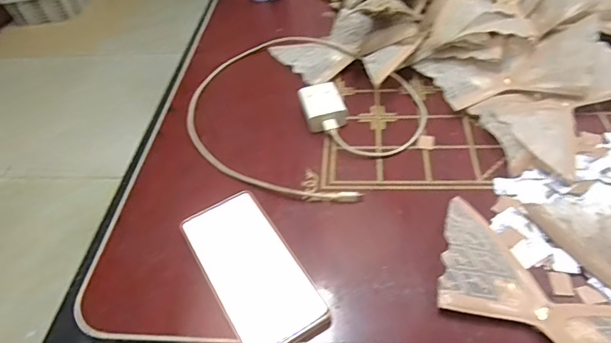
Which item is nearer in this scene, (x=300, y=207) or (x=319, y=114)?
(x=300, y=207)

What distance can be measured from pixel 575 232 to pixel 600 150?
119 mm

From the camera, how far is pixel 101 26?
2442 mm

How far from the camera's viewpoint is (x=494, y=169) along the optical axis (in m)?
0.47

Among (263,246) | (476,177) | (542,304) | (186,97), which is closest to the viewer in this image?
(542,304)

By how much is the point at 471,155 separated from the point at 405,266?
0.17m

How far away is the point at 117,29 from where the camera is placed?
2.46 metres

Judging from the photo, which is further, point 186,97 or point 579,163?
point 186,97

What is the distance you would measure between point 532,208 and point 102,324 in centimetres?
40.6

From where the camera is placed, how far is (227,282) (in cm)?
40.3

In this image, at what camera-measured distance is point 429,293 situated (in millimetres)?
381

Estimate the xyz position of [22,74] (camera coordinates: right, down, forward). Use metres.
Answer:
(-1.330, -0.457, 2.161)

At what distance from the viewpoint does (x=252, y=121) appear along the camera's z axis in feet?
1.83

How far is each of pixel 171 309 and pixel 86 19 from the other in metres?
2.50

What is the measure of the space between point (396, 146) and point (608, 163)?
21.4 cm

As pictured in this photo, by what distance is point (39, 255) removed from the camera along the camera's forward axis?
1.62 m

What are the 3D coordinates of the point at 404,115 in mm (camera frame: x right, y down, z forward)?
(122, -69, 547)

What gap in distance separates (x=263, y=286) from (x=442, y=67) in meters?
0.36

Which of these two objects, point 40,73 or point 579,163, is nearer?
point 579,163

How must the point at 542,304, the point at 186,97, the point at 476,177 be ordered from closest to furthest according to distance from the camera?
the point at 542,304 < the point at 476,177 < the point at 186,97

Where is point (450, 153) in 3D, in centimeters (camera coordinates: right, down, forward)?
(16.5, -2.0, 50.3)

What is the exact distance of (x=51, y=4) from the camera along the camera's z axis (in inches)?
93.79

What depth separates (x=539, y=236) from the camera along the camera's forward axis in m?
0.41
